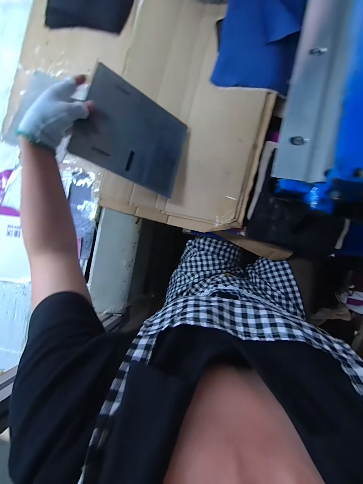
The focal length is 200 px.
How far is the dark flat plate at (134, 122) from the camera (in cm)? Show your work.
Edge pixels: (73, 125), (176, 173)
True size ≈ 23.7 cm
Apparent size = √((176 - 73)² + (173 - 125)²) = 114 px
Distance = focal length · true size / apparent size = 200 · 23.7 / 114 = 41.6 cm
